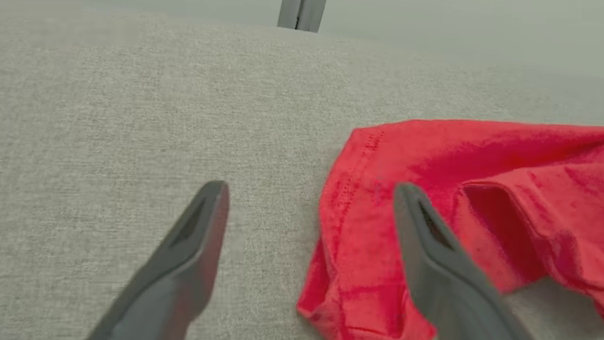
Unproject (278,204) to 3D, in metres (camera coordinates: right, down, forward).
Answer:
(-0.013, 0.018, 0.216)

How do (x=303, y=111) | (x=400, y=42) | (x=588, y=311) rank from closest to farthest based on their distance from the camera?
(x=588, y=311) → (x=303, y=111) → (x=400, y=42)

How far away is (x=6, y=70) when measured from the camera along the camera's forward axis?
0.248 m

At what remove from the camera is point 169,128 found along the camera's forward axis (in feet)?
0.786

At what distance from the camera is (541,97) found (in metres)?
0.418

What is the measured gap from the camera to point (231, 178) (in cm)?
22.1

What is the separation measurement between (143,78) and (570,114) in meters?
0.390

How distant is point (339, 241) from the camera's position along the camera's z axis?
19.4 centimetres

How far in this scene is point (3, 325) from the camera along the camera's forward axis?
0.476 ft

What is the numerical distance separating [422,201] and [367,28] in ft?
2.305

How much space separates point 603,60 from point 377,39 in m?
0.532

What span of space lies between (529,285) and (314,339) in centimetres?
12.6

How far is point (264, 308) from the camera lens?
0.174m

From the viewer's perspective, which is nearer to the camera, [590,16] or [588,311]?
[588,311]

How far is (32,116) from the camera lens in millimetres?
222

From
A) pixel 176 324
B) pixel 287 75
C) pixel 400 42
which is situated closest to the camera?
pixel 176 324

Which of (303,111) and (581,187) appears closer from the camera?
(581,187)

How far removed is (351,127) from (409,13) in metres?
0.540

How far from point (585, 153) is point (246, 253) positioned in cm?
21.5

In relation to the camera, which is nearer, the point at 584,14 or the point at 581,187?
the point at 581,187

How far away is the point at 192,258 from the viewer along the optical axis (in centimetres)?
8.0

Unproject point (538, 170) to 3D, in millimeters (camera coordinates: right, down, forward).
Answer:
(118, 0, 205)

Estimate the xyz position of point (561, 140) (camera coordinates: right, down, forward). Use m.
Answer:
(0.156, -0.018, 0.246)
